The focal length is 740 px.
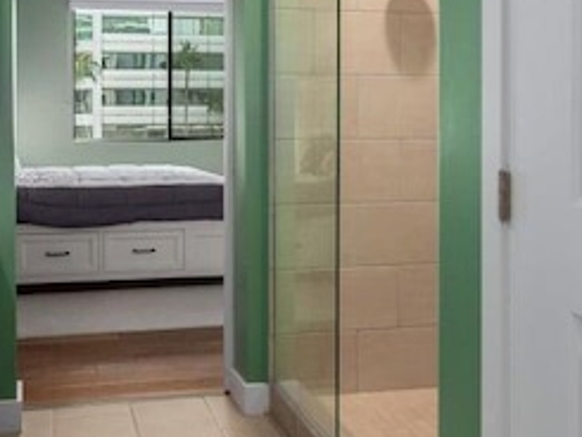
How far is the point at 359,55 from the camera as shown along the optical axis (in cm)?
298

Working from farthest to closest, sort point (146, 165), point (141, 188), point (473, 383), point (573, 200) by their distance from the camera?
point (146, 165), point (141, 188), point (473, 383), point (573, 200)

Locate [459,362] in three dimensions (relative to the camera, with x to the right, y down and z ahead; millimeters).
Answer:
(345, 293, 1651)

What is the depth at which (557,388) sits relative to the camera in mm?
1325

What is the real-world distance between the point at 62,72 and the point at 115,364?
12.7 feet

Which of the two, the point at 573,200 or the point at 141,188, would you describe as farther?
the point at 141,188

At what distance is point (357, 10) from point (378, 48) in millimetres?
178

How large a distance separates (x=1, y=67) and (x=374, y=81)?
1480 mm

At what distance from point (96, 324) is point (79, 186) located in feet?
3.31

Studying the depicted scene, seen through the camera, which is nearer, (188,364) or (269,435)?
(269,435)

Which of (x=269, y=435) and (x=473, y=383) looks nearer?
(x=473, y=383)

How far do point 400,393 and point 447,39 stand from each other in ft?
6.22

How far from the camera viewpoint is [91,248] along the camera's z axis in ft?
15.3

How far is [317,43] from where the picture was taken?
266 cm

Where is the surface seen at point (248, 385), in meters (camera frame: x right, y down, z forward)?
(-0.19, 0.66, 3.07)

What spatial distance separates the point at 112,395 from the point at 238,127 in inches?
49.1

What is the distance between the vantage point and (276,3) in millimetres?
2871

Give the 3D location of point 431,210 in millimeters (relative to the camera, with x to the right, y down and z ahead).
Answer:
(559, -48, 3124)

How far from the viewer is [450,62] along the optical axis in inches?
63.0

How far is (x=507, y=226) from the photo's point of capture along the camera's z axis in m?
1.42

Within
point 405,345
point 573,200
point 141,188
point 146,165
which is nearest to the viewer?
point 573,200

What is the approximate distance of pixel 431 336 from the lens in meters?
3.20

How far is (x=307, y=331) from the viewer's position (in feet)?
9.27
